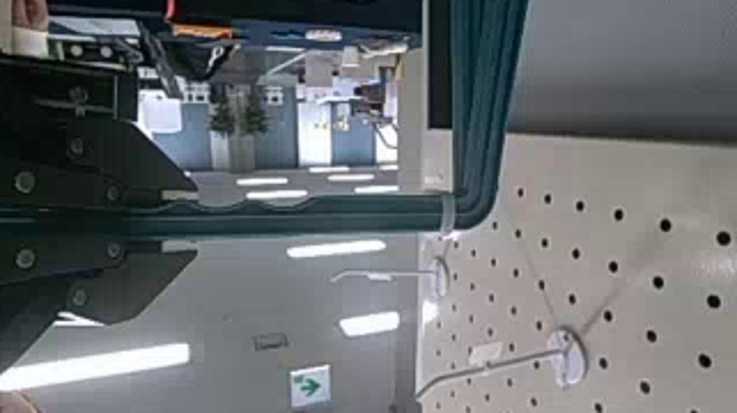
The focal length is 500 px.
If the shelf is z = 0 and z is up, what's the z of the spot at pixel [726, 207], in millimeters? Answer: 27
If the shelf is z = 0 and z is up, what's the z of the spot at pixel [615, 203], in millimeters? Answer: 27
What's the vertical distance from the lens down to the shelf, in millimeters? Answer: 239
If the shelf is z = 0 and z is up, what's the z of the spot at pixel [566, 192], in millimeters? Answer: 26
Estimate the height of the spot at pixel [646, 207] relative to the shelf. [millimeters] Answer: 27
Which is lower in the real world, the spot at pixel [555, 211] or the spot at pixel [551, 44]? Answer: spot at pixel [551, 44]
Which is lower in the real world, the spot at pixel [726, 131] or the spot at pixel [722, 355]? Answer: spot at pixel [726, 131]
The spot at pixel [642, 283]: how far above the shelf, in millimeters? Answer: 27
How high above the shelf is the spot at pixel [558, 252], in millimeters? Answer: 26
